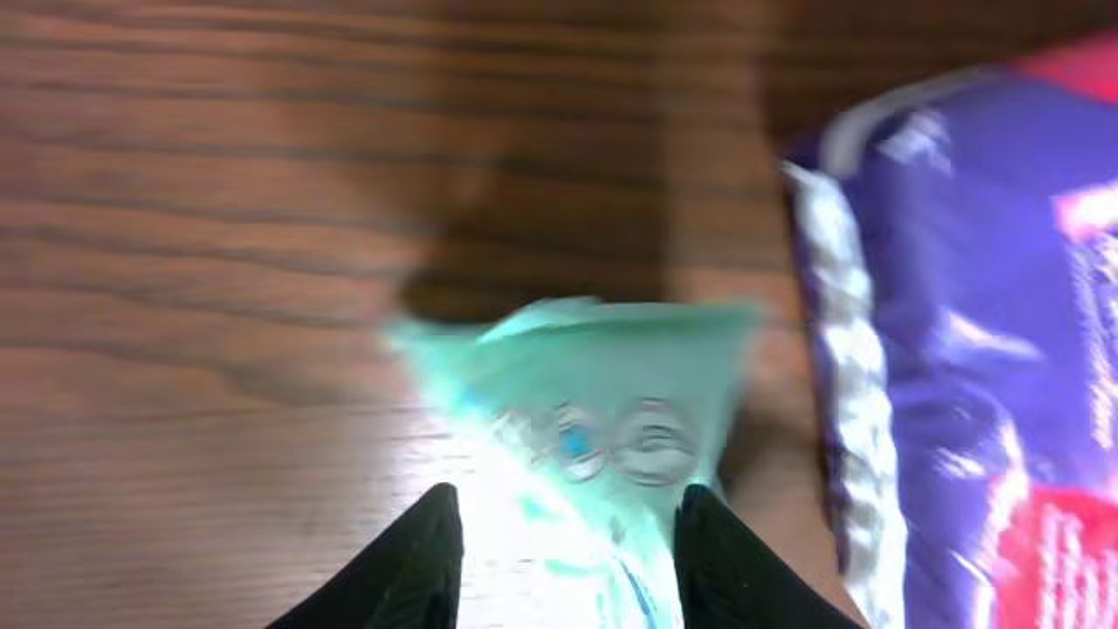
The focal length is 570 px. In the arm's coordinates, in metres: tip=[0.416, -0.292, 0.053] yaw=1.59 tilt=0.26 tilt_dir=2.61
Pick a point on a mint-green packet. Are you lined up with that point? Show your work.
Mint-green packet: pixel (594, 402)
Going straight down, the gripper lands at: (533, 409)
Error right in the image ≈ 0.015 m
Error up in the image ≈ 0.002 m
Image right, in the arm's axes = (cos(yaw), sin(yaw)) = (cos(1.59), sin(1.59)) = (-0.019, 1.000)
Image up, in the arm's axes = (-sin(yaw), cos(yaw)) = (-1.000, -0.019)
Move = error right × image right + error up × image up = 0.015 × (-0.019, 1.000) + 0.002 × (-1.000, -0.019) = (-0.002, 0.015) m
Target = tip + move = (0.416, -0.292) + (-0.002, 0.015) = (0.414, -0.277) m
Distance to move = √((-0.002)² + 0.015²) = 0.015 m
Lined up (within 0.02 m)? 0.015 < 0.02, so yes
